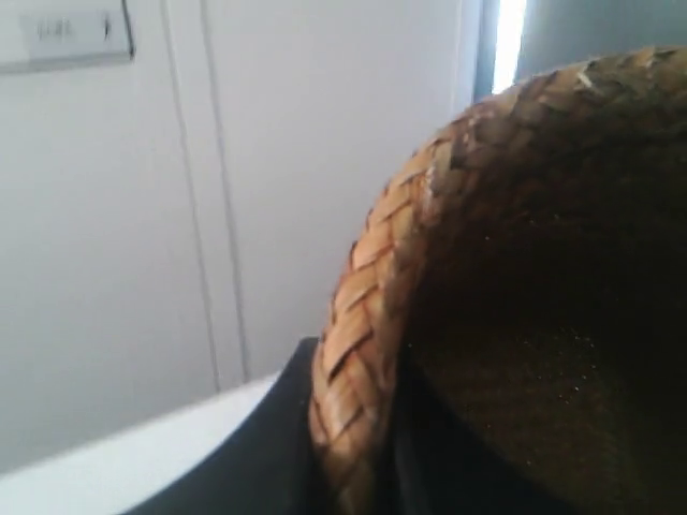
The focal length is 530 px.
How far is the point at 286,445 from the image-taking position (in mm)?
74

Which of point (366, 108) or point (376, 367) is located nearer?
point (376, 367)

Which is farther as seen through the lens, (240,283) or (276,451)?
(240,283)

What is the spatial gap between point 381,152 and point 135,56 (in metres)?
0.469

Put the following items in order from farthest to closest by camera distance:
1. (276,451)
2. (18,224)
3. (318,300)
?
(318,300)
(18,224)
(276,451)

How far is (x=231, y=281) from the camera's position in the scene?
1.011m

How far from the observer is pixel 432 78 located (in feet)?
3.413

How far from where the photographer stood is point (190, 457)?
2.089 ft

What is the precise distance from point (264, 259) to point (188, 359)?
24.5 centimetres

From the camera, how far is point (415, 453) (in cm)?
7.2

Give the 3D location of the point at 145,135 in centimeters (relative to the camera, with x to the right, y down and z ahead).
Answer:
(-32.1, -16.0, 86.9)

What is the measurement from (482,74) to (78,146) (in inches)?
30.23

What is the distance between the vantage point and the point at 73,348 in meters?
0.934

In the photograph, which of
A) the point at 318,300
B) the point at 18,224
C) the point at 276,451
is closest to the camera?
the point at 276,451

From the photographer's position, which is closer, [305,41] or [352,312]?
[352,312]

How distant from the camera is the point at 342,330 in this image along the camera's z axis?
0.077 m

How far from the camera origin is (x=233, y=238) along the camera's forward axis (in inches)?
38.83

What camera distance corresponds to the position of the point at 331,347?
0.256ft

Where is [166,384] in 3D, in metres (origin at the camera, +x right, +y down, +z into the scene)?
(-0.337, 0.291, 1.026)

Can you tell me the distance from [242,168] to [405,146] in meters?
0.333

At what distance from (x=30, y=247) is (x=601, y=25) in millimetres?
1042

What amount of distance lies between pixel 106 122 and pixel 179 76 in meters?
0.136

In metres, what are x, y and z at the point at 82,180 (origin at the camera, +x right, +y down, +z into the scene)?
(-0.415, -0.085, 0.852)
